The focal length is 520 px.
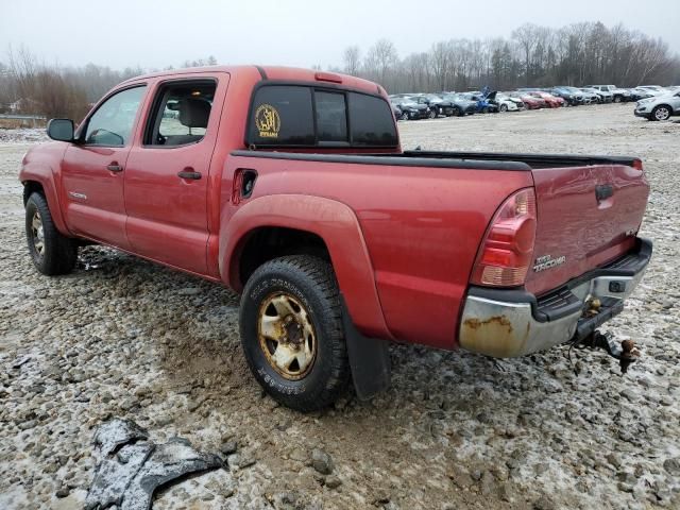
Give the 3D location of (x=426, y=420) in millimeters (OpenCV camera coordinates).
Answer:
(464, 885, 2801)

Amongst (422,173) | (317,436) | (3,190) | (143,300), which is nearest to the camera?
(422,173)

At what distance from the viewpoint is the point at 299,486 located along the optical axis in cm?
231

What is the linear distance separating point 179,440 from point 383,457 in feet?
3.30

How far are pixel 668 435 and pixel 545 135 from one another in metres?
18.7

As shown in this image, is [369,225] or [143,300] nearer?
[369,225]

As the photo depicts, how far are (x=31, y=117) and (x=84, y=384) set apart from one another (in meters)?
34.2

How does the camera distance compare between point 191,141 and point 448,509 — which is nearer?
point 448,509

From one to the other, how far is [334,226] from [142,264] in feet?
11.9

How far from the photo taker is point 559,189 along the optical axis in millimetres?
2154

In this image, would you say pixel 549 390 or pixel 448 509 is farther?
pixel 549 390

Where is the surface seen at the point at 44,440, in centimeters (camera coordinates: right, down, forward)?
(-147, 92, 260)

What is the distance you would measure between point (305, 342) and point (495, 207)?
4.07 feet

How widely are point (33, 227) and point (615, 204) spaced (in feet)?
16.7

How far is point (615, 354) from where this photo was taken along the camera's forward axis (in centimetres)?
260

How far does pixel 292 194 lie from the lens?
8.54 feet

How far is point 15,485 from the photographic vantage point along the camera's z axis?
90.9 inches

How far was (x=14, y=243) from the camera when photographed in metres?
6.36

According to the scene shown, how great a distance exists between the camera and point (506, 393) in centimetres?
305

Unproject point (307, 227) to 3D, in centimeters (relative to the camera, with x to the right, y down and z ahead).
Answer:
(-16, -13, 254)

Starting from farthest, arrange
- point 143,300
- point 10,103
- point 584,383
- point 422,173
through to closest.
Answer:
1. point 10,103
2. point 143,300
3. point 584,383
4. point 422,173

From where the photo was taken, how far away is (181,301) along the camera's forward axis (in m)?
4.43

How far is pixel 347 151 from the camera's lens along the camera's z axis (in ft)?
12.6
